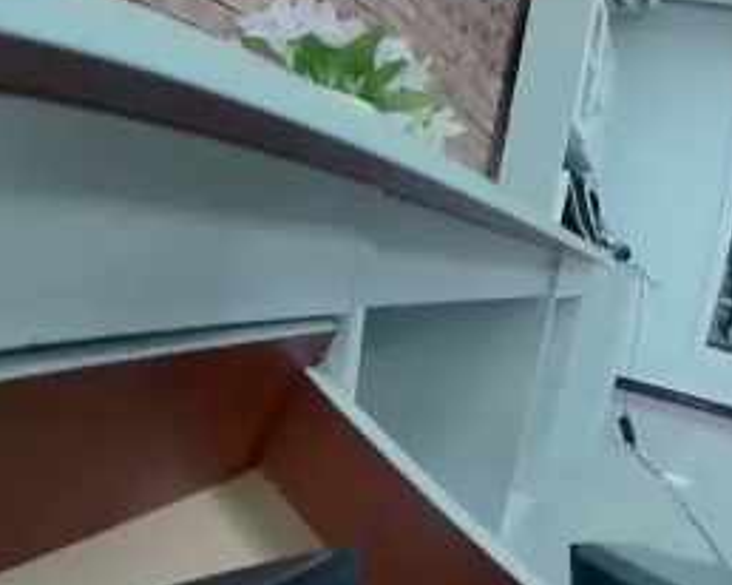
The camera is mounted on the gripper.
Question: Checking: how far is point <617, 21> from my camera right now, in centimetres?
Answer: 226.6 cm.

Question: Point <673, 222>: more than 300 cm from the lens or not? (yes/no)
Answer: No.

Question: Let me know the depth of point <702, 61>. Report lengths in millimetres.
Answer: 1993 mm.

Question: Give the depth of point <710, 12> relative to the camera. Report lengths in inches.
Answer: 76.1 in.

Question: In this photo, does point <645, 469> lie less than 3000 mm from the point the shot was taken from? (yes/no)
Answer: Yes.

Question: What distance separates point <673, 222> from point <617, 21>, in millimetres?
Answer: 1414 mm.

